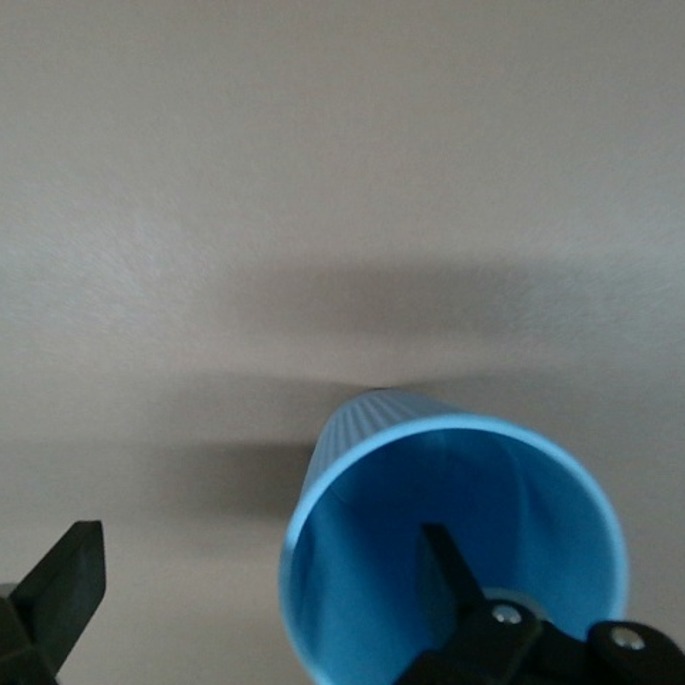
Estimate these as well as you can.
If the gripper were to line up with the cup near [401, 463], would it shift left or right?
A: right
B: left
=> A
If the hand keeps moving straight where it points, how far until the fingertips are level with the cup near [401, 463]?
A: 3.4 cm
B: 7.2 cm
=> B
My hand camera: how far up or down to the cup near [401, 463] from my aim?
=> Up by 0.7 cm.
